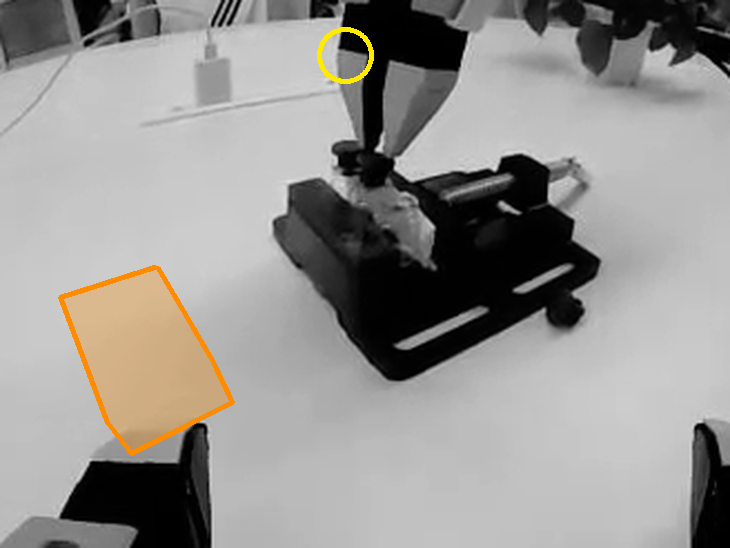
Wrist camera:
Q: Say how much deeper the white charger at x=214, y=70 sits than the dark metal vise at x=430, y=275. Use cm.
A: Just about 22.9 cm.
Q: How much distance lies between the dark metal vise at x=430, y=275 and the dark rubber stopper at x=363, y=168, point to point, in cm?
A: Approximately 5.9 cm.
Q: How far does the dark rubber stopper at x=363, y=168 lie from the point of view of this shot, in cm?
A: Roughly 21.8 cm.
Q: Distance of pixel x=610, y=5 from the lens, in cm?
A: It's about 56.4 cm away.
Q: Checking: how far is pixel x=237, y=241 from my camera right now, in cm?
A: About 27.5 cm.
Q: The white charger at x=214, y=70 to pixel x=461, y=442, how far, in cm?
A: ~43.4 cm
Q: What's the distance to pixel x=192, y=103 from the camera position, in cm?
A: Roughly 48.6 cm.
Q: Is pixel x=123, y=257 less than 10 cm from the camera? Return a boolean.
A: false
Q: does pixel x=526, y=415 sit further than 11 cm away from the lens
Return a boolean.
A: true
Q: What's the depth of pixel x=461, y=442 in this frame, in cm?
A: Somewhere near 17.1 cm.
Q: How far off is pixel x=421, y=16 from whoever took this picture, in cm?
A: 16.6 cm or so.
